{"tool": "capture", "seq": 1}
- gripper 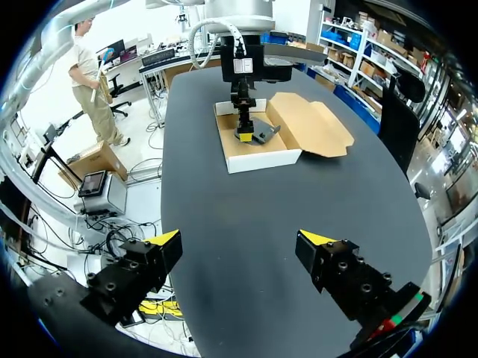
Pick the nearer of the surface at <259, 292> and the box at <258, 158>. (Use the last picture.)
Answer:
surface at <259, 292>
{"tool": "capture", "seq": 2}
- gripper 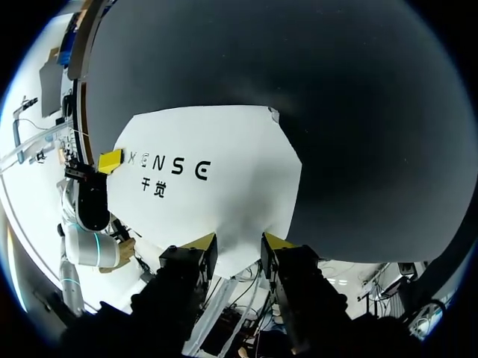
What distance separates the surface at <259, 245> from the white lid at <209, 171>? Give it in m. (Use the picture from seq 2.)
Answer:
0.068
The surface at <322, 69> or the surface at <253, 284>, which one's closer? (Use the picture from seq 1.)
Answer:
surface at <253, 284>
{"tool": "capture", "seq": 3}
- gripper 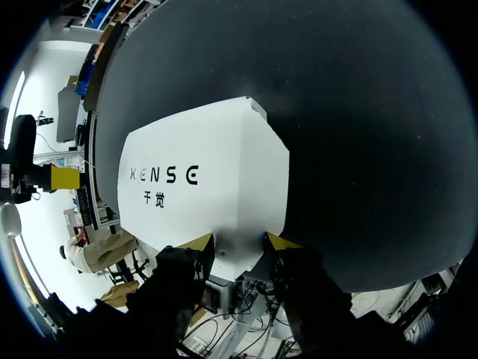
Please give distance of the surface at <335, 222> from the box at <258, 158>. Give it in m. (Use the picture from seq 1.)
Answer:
0.182
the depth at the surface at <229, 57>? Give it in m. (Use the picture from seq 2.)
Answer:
0.139
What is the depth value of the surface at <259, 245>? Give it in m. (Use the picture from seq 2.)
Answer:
0.112
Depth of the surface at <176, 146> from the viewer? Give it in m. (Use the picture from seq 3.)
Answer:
0.129
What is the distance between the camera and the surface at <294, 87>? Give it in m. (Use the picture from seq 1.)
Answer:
0.539
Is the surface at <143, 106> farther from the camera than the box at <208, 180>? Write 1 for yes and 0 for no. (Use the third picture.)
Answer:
1
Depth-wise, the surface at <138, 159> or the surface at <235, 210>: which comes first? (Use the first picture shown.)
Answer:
surface at <235, 210>
